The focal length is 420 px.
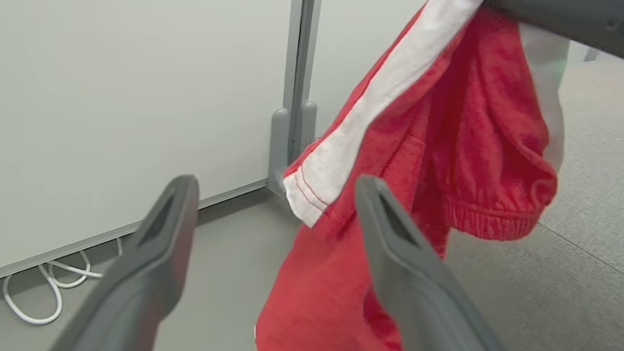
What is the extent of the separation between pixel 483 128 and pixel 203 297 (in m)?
0.636

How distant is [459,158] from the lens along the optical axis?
196 millimetres

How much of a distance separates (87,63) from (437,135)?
0.536m

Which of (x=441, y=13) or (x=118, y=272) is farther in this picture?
(x=441, y=13)

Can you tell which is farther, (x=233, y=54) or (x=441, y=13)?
(x=233, y=54)

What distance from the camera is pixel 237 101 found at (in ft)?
2.502

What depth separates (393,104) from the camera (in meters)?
0.190

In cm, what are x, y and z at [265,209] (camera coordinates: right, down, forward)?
(-10.8, 7.7, 95.7)

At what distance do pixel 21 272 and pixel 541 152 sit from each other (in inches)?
32.35

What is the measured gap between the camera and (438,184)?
0.206 meters

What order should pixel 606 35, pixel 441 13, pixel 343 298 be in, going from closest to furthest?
pixel 606 35, pixel 441 13, pixel 343 298

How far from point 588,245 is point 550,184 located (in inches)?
10.46

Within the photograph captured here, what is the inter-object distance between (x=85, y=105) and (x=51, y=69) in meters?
0.069

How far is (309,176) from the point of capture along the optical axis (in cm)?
22.1

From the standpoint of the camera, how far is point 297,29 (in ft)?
2.535

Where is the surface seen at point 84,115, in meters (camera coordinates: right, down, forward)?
(-0.334, -0.088, 0.592)

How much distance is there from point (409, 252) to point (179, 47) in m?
0.644

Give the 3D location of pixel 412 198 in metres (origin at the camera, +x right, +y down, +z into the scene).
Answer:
(0.047, 0.011, 0.199)

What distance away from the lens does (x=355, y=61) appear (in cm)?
91.5

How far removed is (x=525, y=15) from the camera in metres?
0.173

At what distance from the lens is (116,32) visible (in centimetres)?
56.8

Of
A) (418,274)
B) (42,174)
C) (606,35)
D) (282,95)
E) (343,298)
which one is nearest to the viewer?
(418,274)

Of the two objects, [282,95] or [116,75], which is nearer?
[116,75]
